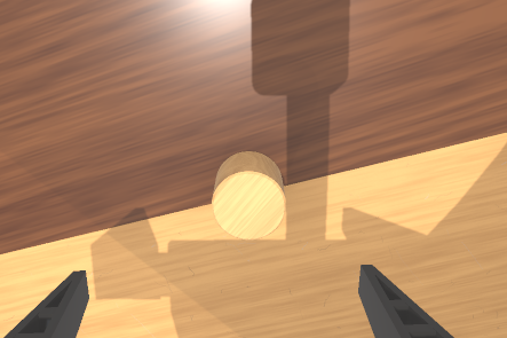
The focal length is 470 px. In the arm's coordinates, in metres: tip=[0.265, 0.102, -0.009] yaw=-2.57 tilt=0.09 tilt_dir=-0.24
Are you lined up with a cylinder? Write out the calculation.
Cylinder: at (248, 196)
Where the gripper would land: (230, 212)
Offset right in the image ≈ 0.009 m
Offset up in the image ≈ 0.008 m
Image right, in the arm's axes = (cos(yaw), sin(yaw)) = (cos(-2.57), sin(-2.57)) = (-0.841, -0.541)
Image up, in the arm's axes = (-sin(yaw), cos(yaw)) = (0.541, -0.841)
Move = offset right · image right + offset up · image up = 0.009 · (-0.841, -0.541) + 0.008 · (0.541, -0.841) = (-0.003, -0.012) m
Target = tip + move = (0.265, 0.102) + (-0.003, -0.012) = (0.262, 0.090) m
Distance to move = √((-0.003)² + (-0.012)²) = 0.012 m
Lined up (within 0.02 m)? 0.012 < 0.02, so yes
